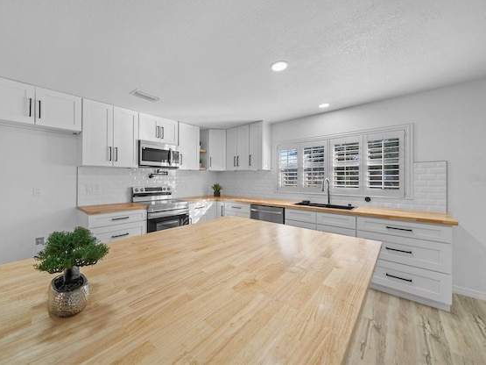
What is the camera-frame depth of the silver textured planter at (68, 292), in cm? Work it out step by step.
Opposite edges: (63, 274), (63, 317)
Real size across the view ≈ 12.2 cm
Size in pixels = 317 - 274 = 43 px
Focal length ≈ 210 px
Depth = focal length * real size / size in pixels = 210 * 12.2 / 43 = 59.6 cm
